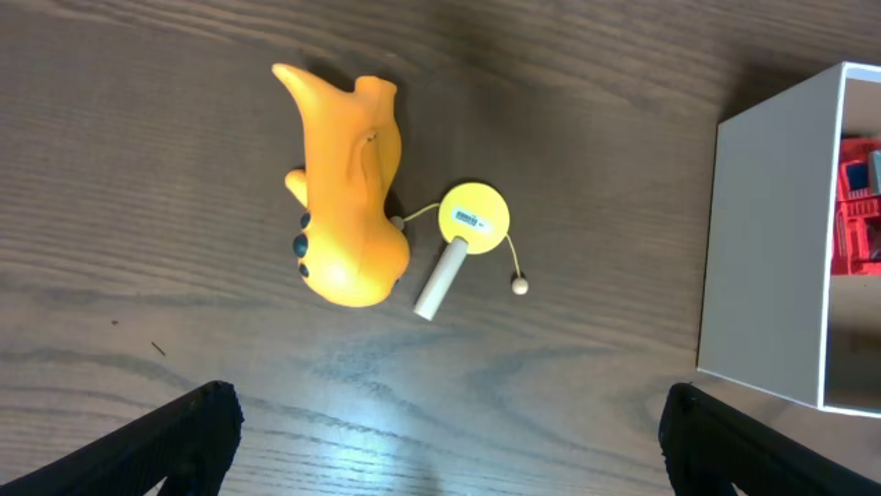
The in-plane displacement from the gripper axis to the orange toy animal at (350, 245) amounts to 5 cm to the left and 4 cm down.
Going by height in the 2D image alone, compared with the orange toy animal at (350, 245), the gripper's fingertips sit lower.
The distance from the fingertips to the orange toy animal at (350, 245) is 17 cm.
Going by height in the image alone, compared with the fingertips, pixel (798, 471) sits lower.
